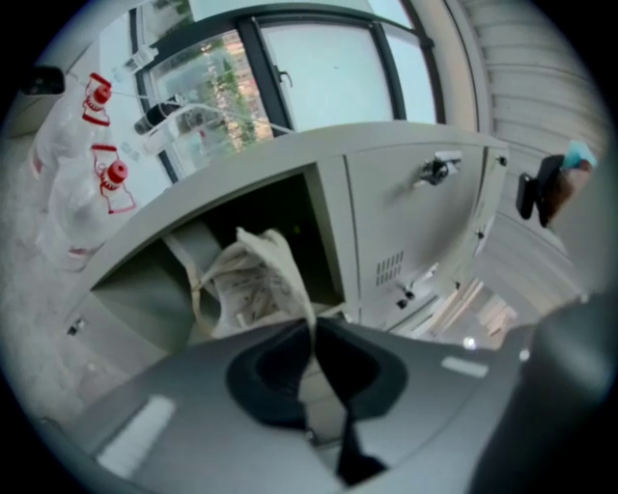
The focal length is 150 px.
Quick one: how much further out is the point at 404,323 than the point at 384,303?
Answer:
That's about 14.6 cm.
what's the real distance the point at 404,323 to the point at 318,307
Answer:
roughly 44.5 cm
What's the as-the-crow-flies distance from the point at 429,288 to the point at 429,148?
Answer:
Just about 45.6 cm.
What depth does the camera see the point at 404,327 at?
Answer:
I'd estimate 48.0 cm.
Between the point at 318,307 and the point at 429,148, what's closest to the camera?
Answer:
The point at 429,148 is the nearer one.
What's the distance from my viewpoint to the point at 429,288?
Answer:
It's 41.0 cm away.
What depth would a depth sensor at the camera report for the point at 362,314?
Answer:
Maybe 31.2 cm.
